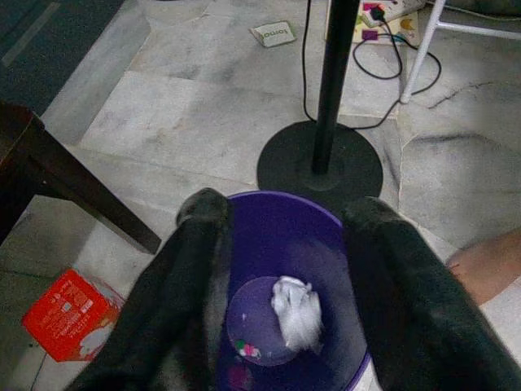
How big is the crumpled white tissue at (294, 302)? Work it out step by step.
Physical size ~ 12.4 cm
Endpoints: (290, 277), (304, 348)
Size in the image = sqrt((304 - 290)**2 + (348 - 277)**2) = 72 px
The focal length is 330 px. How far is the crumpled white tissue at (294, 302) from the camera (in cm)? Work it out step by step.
Distance from the camera = focal length * physical size / size in the image = 330 * 12.4 / 72 = 56.8 cm
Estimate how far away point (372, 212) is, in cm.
8.8
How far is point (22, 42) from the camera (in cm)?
82.1
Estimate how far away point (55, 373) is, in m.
0.64
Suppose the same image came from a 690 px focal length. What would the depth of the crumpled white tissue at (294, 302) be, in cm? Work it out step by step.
Distance from the camera = focal length * physical size / size in the image = 690 * 12.4 / 72 = 118.8 cm
